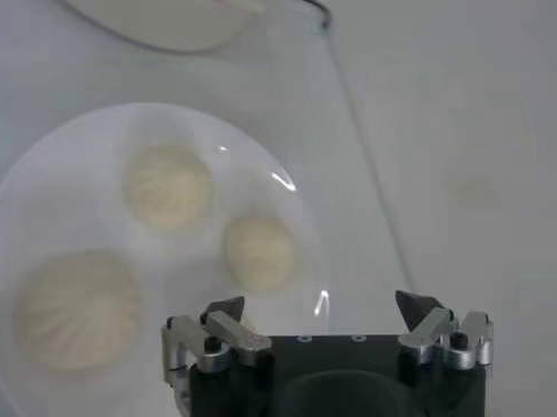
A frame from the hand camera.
From the lens, the surface at (414,149) is about 22.2 in away.
Of the surface at (165,119) and the surface at (447,35), the more distant from the viewpoint is the surface at (447,35).
The estimated depth of the surface at (283,205) from the camera is 17.5 in.
The photo places the surface at (33,185) at a depth of 11.3 in.
